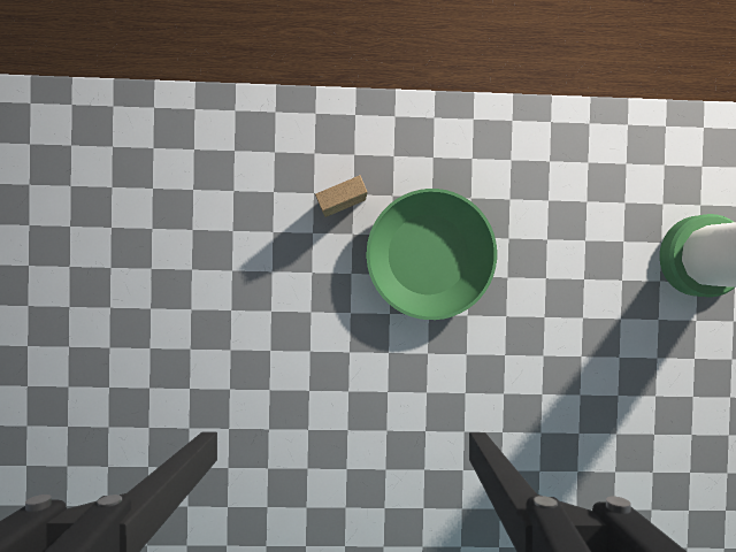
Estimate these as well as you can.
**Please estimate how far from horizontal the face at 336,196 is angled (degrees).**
1

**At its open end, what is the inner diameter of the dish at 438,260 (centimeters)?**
12.9

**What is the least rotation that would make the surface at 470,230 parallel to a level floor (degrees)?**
40

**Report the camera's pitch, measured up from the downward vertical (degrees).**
2

